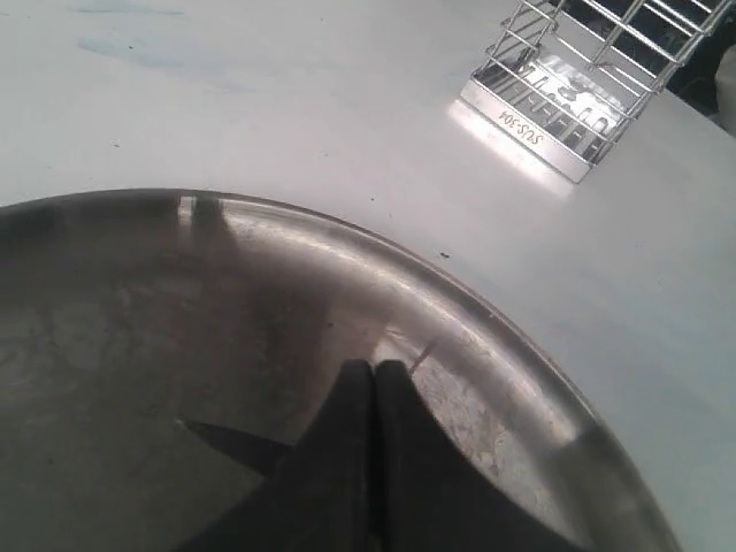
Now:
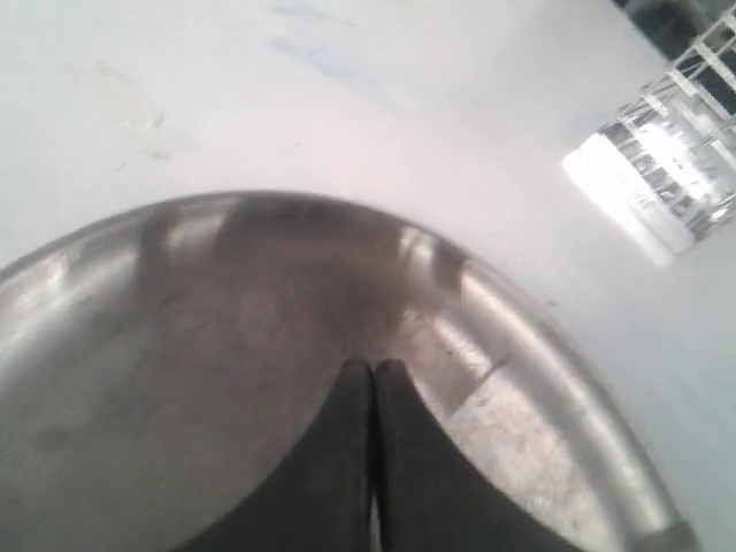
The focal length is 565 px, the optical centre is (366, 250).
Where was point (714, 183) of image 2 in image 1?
[608, 106]
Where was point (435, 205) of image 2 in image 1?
[298, 179]
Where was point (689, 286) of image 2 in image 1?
[592, 211]
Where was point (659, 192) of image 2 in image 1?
[550, 125]
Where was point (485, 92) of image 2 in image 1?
[349, 57]
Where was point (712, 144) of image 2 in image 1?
[600, 69]
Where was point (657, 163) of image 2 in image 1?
[543, 98]
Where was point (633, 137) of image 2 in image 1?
[514, 77]
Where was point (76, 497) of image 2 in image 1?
out of view
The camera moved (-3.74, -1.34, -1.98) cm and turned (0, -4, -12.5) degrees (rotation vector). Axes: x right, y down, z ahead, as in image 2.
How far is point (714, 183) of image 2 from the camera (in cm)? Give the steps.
Match in image 1: (608, 106)
Lens distortion: small
With the camera's turn undone = (608, 106) rotated by (0, 4, 12.5) degrees = (683, 163)
Shift in x = 683 − 714 = -31 px
Pixels from centre = 683 − 366 = 317 px
Depth = (focal length × move right − pixels from centre × move ahead) ÷ shift = (565 × (-3.74) − 317 × (-1.98)) ÷ (-31) = (-2113.1 − (-627.66)) ÷ (-31) = -1485.44 ÷ (-31) = 47.9 cm
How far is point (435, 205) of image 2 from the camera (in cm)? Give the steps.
Match in image 1: (298, 179)
Lens distortion: small
With the camera's turn undone = (298, 179) rotated by (0, 4, 12.5) degrees = (354, 171)
Shift in x = 354 − 435 = -81 px
Pixels from centre = 354 − 366 = -12 px
Depth = (focal length × move right − pixels from centre × move ahead) ÷ shift = (565 × (-3.74) − (-12) × (-1.98)) ÷ (-81) = (-2113.1 − 23.76) ÷ (-81) = -2136.86 ÷ (-81) = 26.4 cm
